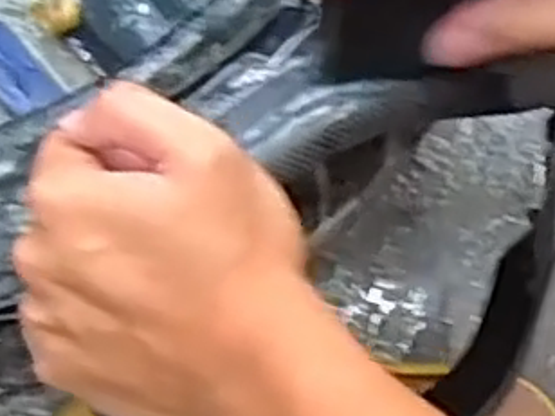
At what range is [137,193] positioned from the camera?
0.312 meters

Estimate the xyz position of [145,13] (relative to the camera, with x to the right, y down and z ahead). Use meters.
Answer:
(-0.080, -0.117, 0.631)

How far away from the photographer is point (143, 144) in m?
0.316

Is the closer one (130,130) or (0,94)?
(130,130)

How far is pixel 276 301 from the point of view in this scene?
31.3 centimetres

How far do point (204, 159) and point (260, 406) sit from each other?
2.86 inches

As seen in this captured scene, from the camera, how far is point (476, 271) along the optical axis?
63.8 centimetres

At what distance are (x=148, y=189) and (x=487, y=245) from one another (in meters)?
0.367

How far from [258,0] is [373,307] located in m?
0.269

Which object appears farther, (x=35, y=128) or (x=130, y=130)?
(x=35, y=128)

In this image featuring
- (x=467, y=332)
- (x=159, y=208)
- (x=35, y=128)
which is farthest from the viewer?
(x=467, y=332)

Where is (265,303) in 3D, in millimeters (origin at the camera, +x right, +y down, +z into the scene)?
(-4, 28, 312)

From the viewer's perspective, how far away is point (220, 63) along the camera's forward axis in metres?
0.395

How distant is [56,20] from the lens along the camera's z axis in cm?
63.8

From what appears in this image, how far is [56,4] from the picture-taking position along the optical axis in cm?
63.7

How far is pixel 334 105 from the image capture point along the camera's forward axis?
34.8 cm

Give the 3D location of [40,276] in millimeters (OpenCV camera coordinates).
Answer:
(-72, 21, 323)

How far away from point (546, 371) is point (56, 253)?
393 mm

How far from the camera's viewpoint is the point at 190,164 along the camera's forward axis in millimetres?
312

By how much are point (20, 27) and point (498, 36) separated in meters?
0.395

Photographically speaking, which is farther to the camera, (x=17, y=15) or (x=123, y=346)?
(x=17, y=15)

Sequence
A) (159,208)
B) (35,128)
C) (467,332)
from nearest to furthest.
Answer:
(159,208), (35,128), (467,332)

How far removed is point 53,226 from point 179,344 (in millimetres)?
52
